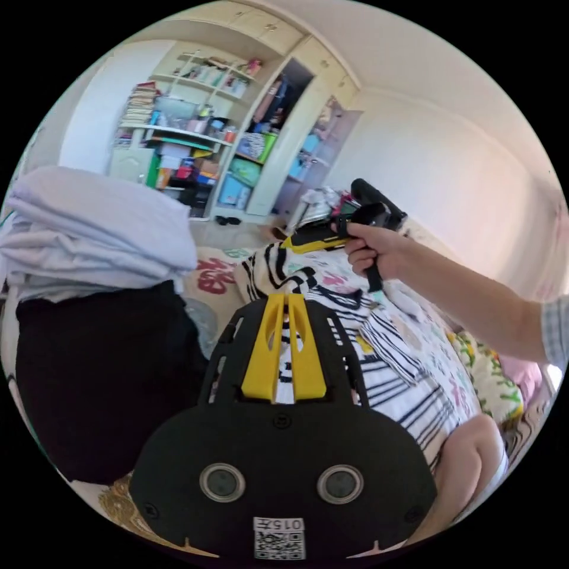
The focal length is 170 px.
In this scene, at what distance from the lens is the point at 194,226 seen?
1360 mm

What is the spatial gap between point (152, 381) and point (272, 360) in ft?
0.402

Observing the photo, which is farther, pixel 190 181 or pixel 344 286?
pixel 190 181

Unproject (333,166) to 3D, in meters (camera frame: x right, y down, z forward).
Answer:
(0.602, -1.574, 1.735)

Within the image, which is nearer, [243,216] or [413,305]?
[413,305]

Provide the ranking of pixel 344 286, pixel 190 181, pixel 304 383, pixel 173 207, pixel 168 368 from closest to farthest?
1. pixel 304 383
2. pixel 168 368
3. pixel 173 207
4. pixel 344 286
5. pixel 190 181

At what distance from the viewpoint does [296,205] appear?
2157 millimetres

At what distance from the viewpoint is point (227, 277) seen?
32.4cm

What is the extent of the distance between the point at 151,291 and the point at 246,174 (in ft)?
6.271

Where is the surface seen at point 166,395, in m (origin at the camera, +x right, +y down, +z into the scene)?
(-0.103, 0.090, 0.103)

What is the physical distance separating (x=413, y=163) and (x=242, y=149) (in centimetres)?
185.7

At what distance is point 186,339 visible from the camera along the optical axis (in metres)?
0.146

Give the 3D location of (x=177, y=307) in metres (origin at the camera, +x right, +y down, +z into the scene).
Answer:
(-0.118, 0.019, 0.157)

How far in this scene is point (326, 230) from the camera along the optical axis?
0.228 meters

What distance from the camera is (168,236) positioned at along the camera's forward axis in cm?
15.9

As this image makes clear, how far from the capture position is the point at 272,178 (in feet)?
5.602

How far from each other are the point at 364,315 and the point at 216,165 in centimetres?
174.8

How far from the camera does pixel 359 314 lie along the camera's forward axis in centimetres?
44.0

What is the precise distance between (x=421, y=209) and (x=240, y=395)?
2.086 m

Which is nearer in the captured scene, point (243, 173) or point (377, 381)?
point (377, 381)

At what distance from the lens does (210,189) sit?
4.423ft

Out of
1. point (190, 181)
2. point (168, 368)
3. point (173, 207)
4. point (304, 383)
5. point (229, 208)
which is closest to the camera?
point (304, 383)

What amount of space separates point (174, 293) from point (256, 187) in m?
1.927
